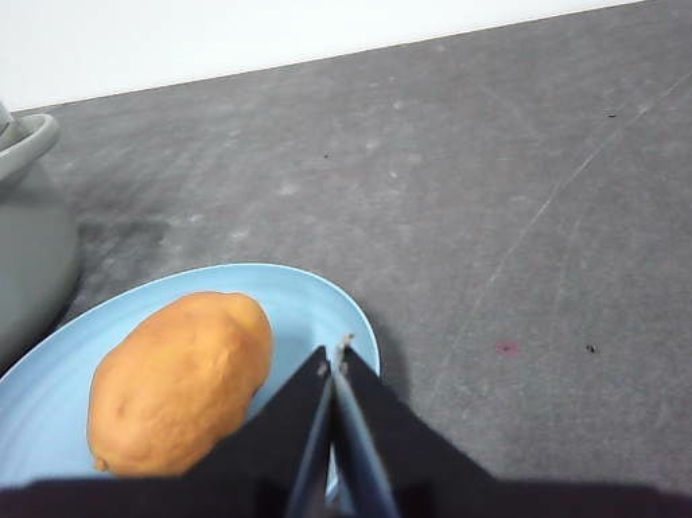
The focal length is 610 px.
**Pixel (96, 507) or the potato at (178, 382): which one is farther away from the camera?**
The potato at (178, 382) lies farther out.

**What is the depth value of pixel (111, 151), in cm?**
Close to 62.9 centimeters.

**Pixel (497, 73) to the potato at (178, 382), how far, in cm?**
Roughly 45.5 centimeters in a straight line.

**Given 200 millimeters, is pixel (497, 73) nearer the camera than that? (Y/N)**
N.

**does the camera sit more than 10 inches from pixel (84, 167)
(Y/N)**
Y.

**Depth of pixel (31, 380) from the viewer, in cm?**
It's about 31.8 centimeters away.

